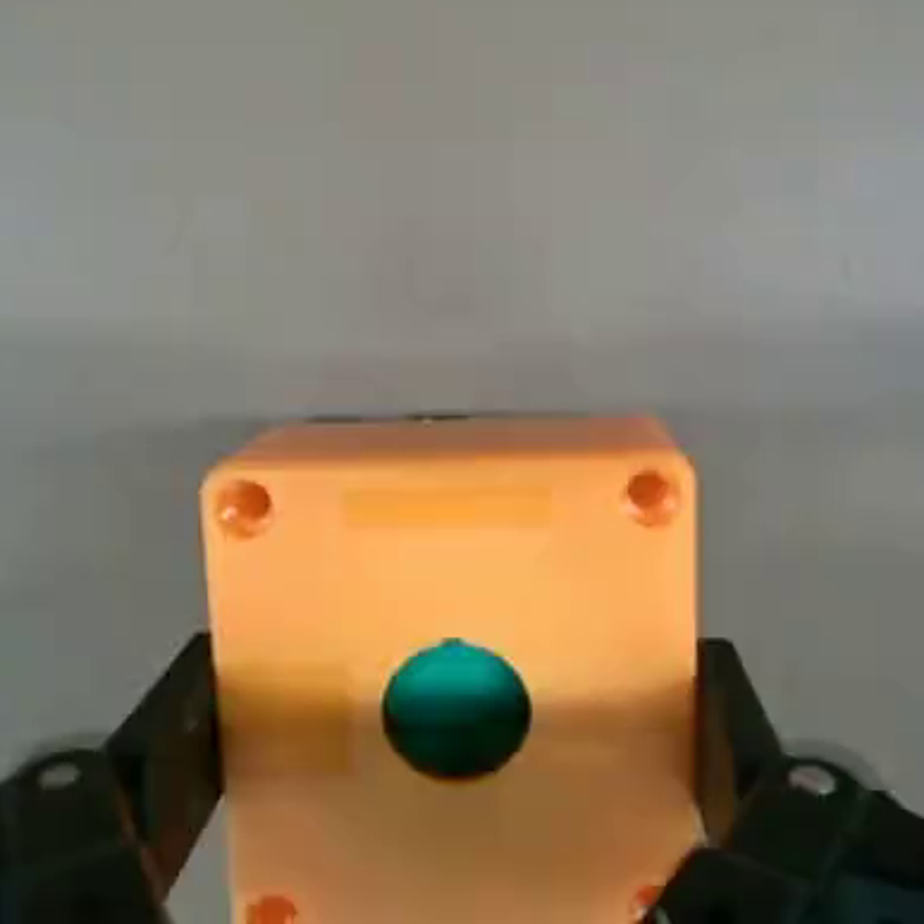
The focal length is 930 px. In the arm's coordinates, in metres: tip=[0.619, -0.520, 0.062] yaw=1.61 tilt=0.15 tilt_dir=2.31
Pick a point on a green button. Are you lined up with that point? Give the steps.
Green button: pixel (454, 707)
Where the gripper would land: (468, 664)
Gap right in the picture ≈ -0.003 m
Gap up in the picture ≈ -0.001 m
Picture right, in the arm's axes = (cos(yaw), sin(yaw)) = (cos(1.61), sin(1.61)) = (-0.039, 0.999)
Picture up, in the arm's axes = (-sin(yaw), cos(yaw)) = (-0.999, -0.039)
Move = gap right × picture right + gap up × picture up = -0.003 × (-0.039, 0.999) + (-0.001) × (-0.999, -0.039) = (0.001, -0.003) m
Goal = tip + move = (0.619, -0.520) + (0.001, -0.003) = (0.620, -0.523) m
Distance to move = √(0.001² + (-0.003)²) = 0.003 m
Lined up (within 0.02 m)? 0.003 < 0.02, so yes
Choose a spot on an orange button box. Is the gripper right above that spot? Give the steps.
Orange button box: pixel (450, 564)
Where the gripper would land: (468, 664)
Gap right in the picture ≈ -0.003 m
Gap up in the picture ≈ 0.022 m
Picture right, in the arm's axes = (cos(yaw), sin(yaw)) = (cos(1.61), sin(1.61)) = (-0.039, 0.999)
Picture up, in the arm's axes = (-sin(yaw), cos(yaw)) = (-0.999, -0.039)
Move = gap right × picture right + gap up × picture up = -0.003 × (-0.039, 0.999) + 0.022 × (-0.999, -0.039) = (-0.022, -0.004) m
Goal = tip + move = (0.619, -0.520) + (-0.022, -0.004) = (0.597, -0.524) m
Distance to move = √((-0.022)² + (-0.004)²) = 0.022 m
Lined up (within 0.02 m)? 0.022 ≥ 0.02, so no
